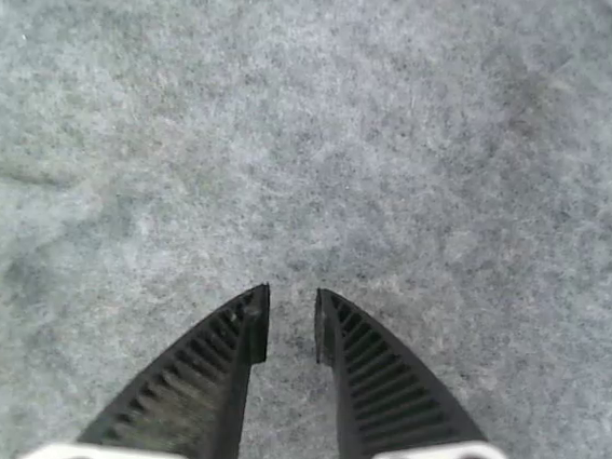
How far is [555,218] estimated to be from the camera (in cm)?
14.6

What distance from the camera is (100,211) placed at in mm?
142

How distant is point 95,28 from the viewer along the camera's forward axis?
0.476 ft

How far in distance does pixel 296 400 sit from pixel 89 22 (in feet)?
0.410

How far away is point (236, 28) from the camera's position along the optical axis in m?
0.147

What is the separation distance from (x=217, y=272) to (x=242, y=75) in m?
0.059

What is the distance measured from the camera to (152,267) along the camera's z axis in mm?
141

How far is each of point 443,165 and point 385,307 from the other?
4.6cm

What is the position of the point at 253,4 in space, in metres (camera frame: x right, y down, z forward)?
(-0.016, -0.068, 0.148)

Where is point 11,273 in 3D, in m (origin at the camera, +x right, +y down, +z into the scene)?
(-0.080, 0.012, 0.137)

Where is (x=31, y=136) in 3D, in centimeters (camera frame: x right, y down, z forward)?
(-7.8, -2.6, 14.2)

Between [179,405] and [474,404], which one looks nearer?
[179,405]

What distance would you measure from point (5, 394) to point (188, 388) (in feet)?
0.234

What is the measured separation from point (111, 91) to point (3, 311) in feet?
0.223

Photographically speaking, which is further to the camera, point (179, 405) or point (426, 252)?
point (426, 252)

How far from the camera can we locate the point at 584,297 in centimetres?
14.5

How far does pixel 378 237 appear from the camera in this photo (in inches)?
5.67

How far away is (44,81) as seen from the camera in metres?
0.143

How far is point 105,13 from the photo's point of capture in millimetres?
145

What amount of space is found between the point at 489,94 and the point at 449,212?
0.039 metres
